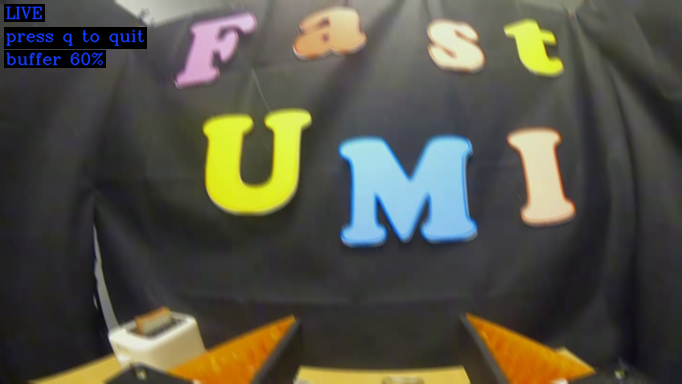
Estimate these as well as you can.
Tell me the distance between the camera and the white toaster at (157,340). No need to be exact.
43 cm.
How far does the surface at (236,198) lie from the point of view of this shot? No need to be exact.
75 cm.
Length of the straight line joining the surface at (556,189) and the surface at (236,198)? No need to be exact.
80 cm.
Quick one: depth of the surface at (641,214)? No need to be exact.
49 cm.
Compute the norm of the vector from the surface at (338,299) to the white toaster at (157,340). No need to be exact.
41 cm.
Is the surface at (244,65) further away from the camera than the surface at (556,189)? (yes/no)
Yes.
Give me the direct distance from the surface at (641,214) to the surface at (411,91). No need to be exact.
70 cm.
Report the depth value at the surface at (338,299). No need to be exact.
68 cm.
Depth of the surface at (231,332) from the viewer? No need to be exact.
70 cm.
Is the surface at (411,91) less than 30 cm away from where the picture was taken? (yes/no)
No.
